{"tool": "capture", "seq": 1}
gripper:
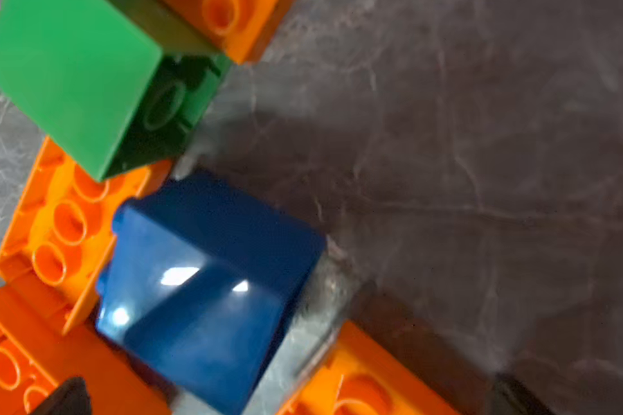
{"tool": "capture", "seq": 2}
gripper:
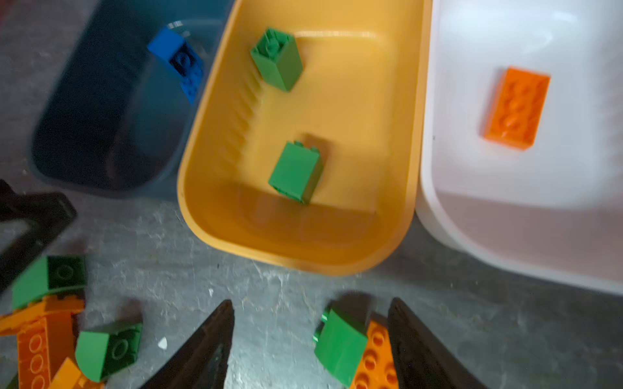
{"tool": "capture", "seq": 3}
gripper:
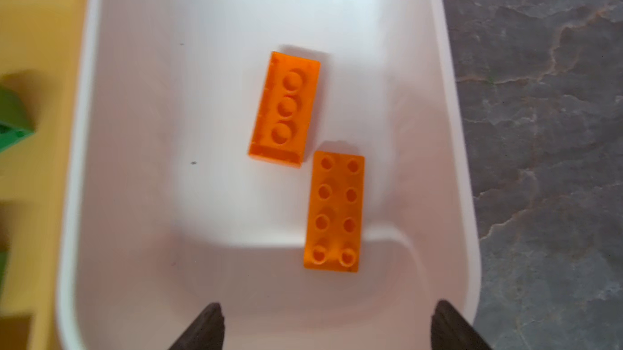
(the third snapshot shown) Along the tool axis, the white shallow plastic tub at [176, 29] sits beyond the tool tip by 0.147 metres.
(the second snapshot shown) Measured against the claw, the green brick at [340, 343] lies right.
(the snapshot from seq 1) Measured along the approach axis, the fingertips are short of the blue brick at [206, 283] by 0.006 metres.
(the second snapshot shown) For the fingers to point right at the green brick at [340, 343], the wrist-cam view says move down.
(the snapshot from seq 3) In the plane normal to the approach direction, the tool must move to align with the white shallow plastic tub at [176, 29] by 0.092 metres left and 0.065 metres up.
